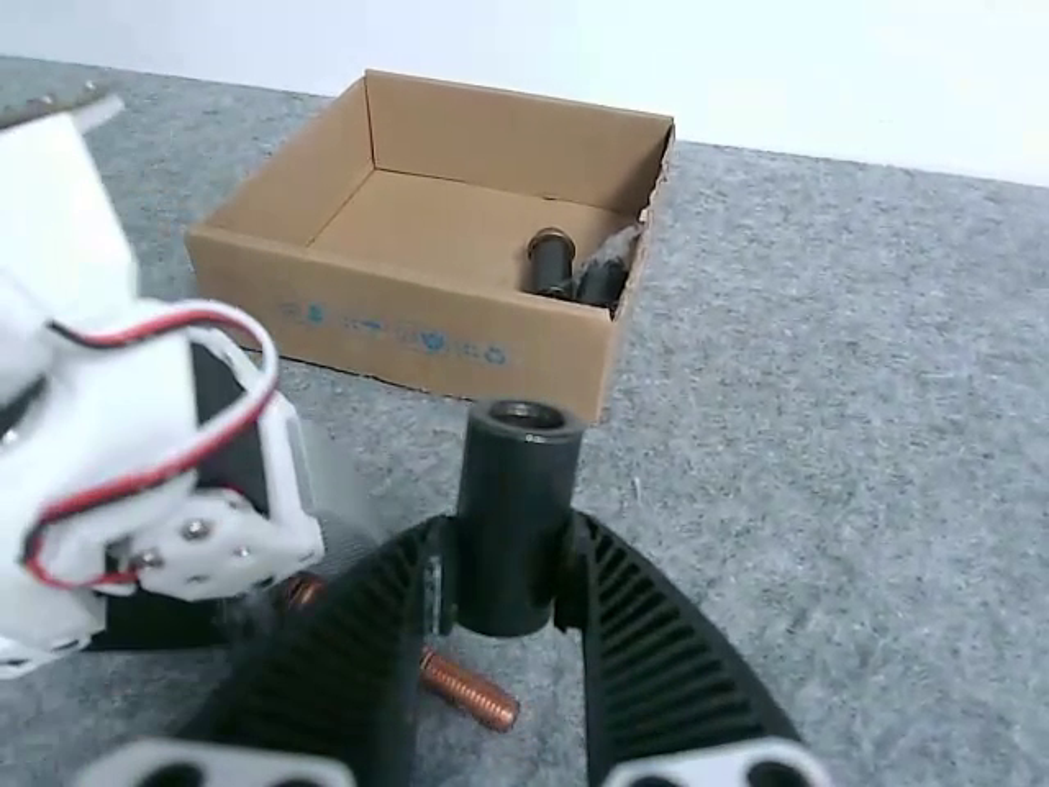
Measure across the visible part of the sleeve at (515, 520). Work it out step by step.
Actual size ≈ 1.9 cm
Endpoints: (456, 511), (564, 528)
Size in pixels = √((564 − 456)² + (528 − 511)²) = 109 px
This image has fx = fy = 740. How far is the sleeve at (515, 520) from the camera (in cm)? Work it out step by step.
Depth = focal length × actual size / size in pixels = 740 × 1.9 / 109 = 12.9 cm
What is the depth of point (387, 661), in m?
0.090
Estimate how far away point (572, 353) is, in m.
0.241
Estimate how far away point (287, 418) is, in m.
0.152
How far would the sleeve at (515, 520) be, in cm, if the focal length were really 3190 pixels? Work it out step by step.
Depth = focal length × actual size / size in pixels = 3190 × 1.9 / 109 = 55.6 cm
